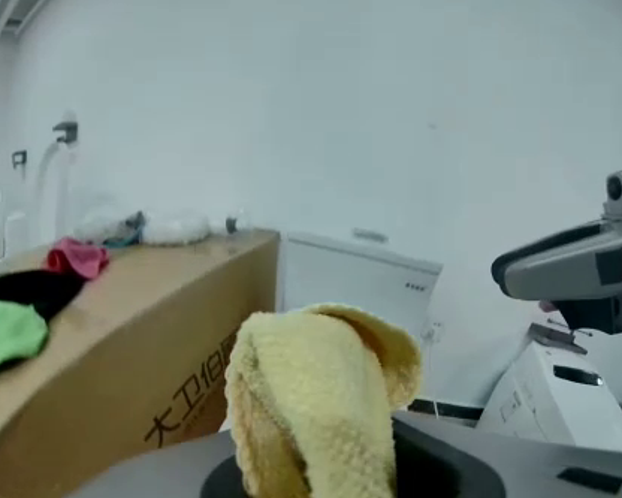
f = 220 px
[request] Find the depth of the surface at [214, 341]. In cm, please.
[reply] The surface at [214, 341] sits 47.3 cm from the camera.
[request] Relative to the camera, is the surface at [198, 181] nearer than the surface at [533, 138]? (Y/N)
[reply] N
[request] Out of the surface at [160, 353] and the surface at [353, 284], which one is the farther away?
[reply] Comparing how far the surface at [160, 353] and the surface at [353, 284] are from the camera, the farther is the surface at [353, 284].
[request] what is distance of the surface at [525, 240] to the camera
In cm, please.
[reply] The camera sees the surface at [525, 240] at a depth of 53.8 cm.
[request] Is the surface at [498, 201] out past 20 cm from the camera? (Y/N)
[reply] Y
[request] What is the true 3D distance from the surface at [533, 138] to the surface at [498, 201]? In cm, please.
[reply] Measured in 3D, the distance from the surface at [533, 138] to the surface at [498, 201] is 23.6 cm.
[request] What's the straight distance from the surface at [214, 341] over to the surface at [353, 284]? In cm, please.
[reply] Going straight from the surface at [214, 341] to the surface at [353, 284] covers 34.4 cm.
